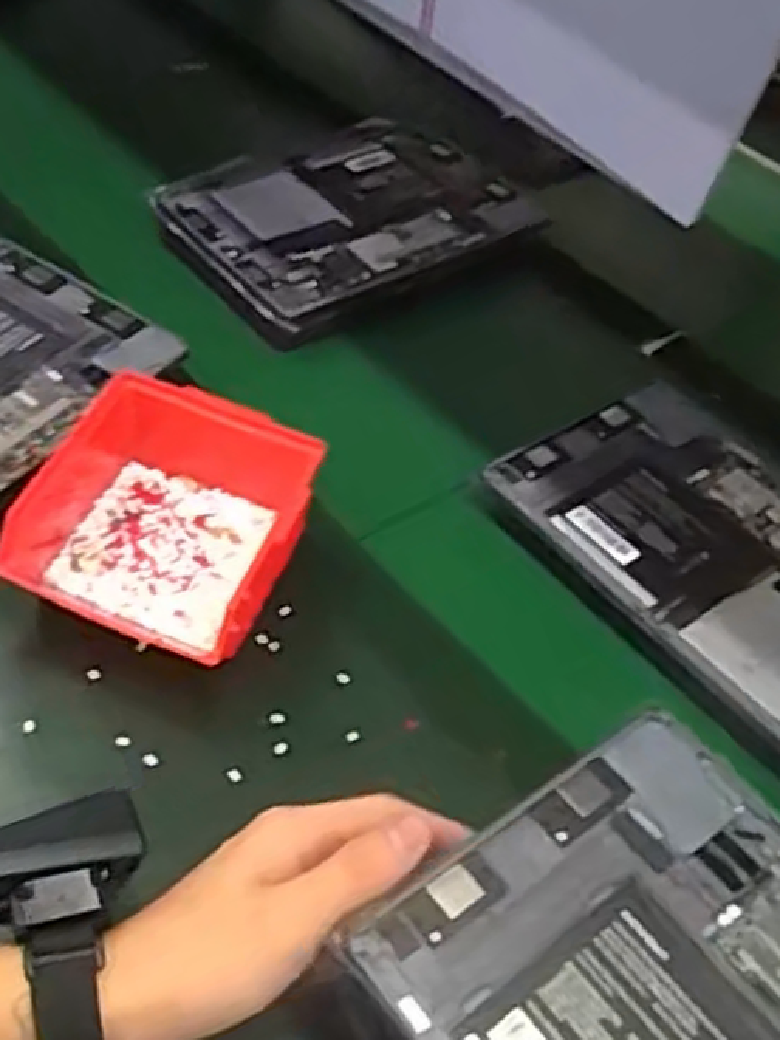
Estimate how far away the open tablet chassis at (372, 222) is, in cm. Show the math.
Edges: (151, 197), (544, 217)
Real size ≈ 29.2 cm
Size in pixels = √((544 - 151)² + (217 - 197)²) = 394 px
Focal length ≈ 1090 px
Distance = focal length × real size / size in pixels = 1090 × 29.2 / 394 = 80.8 cm
